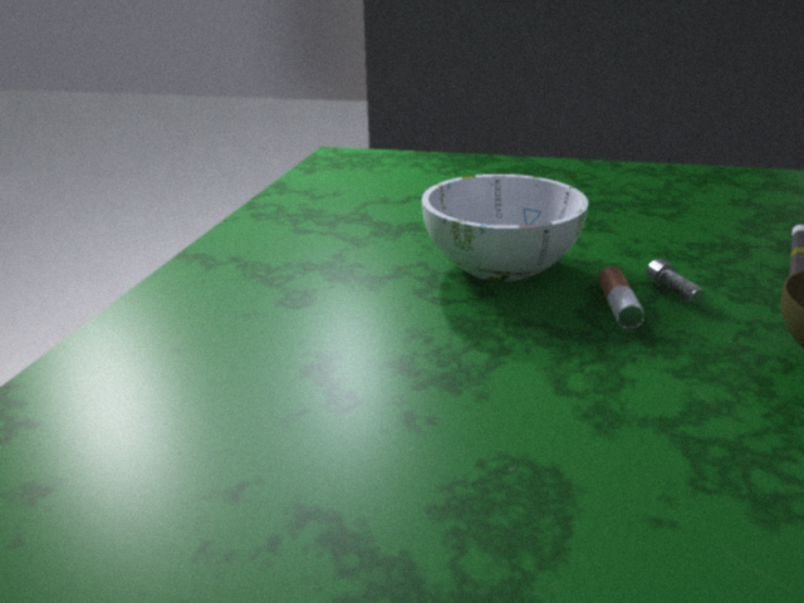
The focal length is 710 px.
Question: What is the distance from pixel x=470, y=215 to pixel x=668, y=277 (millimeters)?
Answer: 135 mm

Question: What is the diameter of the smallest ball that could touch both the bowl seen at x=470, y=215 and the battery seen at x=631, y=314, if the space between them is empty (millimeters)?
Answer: 22 mm

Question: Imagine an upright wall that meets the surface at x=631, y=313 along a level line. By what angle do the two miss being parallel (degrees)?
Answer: 1°

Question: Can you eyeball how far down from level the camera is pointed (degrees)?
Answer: 27°

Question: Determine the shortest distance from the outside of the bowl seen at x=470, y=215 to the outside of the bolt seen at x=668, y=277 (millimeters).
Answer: 44 mm

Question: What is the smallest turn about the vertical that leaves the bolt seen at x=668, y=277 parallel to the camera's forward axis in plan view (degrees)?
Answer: 18°

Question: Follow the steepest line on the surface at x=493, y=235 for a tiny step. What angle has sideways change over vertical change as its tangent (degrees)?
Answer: 4°

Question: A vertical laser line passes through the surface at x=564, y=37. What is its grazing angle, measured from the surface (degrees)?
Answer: 0°

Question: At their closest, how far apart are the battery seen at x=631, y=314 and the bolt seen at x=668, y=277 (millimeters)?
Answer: 16 mm

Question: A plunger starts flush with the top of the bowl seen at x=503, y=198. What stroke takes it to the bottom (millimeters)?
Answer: 42 mm

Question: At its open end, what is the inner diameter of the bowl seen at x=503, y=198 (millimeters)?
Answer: 93 mm

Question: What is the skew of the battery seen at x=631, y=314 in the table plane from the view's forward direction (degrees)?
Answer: 3°

